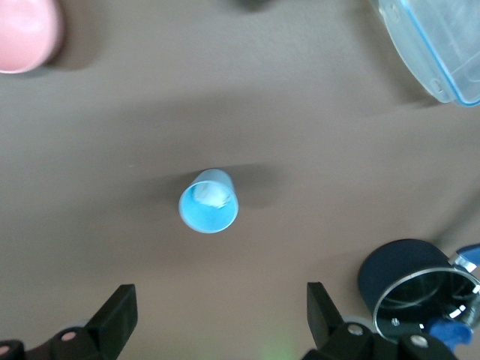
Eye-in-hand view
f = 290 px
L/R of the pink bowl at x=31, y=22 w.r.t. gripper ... left
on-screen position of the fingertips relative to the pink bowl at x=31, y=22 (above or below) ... below
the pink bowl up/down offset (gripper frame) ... 24 centimetres up
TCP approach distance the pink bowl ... 24 centimetres
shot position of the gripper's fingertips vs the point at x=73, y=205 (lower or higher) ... lower
